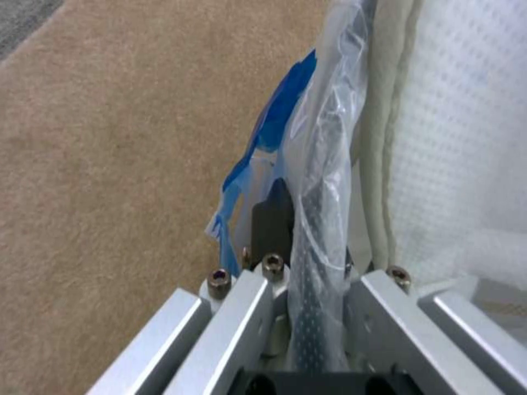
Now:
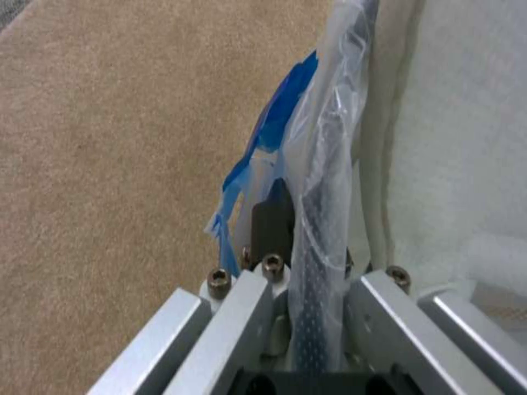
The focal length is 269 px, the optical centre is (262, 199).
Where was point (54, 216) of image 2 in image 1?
[93, 215]
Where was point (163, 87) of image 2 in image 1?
[198, 91]
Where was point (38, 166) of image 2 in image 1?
[78, 163]
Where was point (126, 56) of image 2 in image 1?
[163, 57]
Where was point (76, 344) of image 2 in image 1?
[115, 344]
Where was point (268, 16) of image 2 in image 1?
[298, 28]
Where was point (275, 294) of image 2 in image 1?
moved
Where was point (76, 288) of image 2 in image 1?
[115, 288]
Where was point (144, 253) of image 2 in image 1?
[180, 257]
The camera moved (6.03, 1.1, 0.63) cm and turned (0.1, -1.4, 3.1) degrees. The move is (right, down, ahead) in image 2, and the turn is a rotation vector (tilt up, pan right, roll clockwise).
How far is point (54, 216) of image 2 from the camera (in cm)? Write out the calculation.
In image 1: (93, 215)
Lens distortion: small
With the camera's turn undone = (93, 215) rotated by (-0.1, 1.4, -3.1) degrees = (103, 224)
Shift in x = 103 − 54 = 49 px
Pixels from centre = 103 − 262 = -159 px
Depth = (focal length × move right − pixels from centre × move ahead) / shift = (269 × 6.03 − (-159) × 0.63) / 49 = (1622.07 − (-100.17)) / 49 = 1722.24 / 49 = 35.1 cm
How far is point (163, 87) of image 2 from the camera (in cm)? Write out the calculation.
In image 1: (198, 91)
Lens distortion: small, but non-square pixels can throw off triangulation
Estimated depth ≈ 43.0 cm
